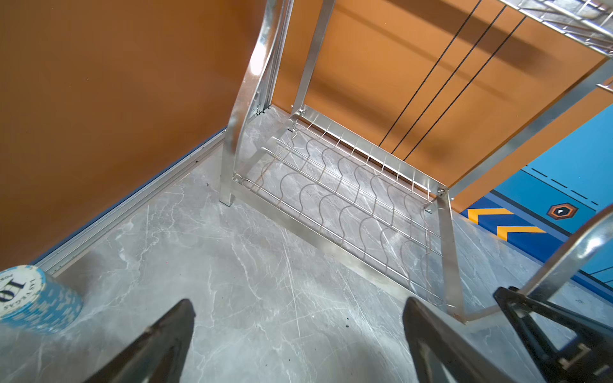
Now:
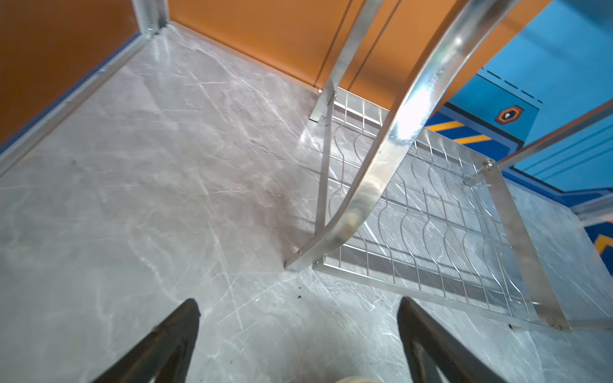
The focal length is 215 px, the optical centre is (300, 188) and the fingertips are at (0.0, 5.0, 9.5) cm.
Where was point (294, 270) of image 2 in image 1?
[344, 301]
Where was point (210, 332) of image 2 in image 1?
[277, 329]
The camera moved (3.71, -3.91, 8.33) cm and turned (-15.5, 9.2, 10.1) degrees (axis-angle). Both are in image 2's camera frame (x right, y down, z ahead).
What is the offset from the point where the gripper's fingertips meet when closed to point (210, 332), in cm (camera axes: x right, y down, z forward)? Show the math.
In image 1: (277, 329)
Lens distortion: small
With the camera's turn undone = (277, 329) rotated by (15.5, -9.2, -10.1) degrees = (264, 263)
Parallax in y = 263 − 332 = -69 px
Pixels from centre = 263 − 188 = 75 px
Depth = (focal length × move down − pixels from centre × move ahead) / parallax = (215 × (-3.91) − 75 × 8.33) / (-69) = (-840.65 − 624.75) / (-69) = -1465.4 / (-69) = 21.2 cm
Right of the camera ≈ -8.8 cm
Down from the camera ≈ 13.3 cm
Offset = (right, down, depth) − fingertips = (-8.8, 13.3, 21.2) − (0.0, 5.0, 9.5) = (-8.8, 8.3, 11.7) cm
Between the fingers? no
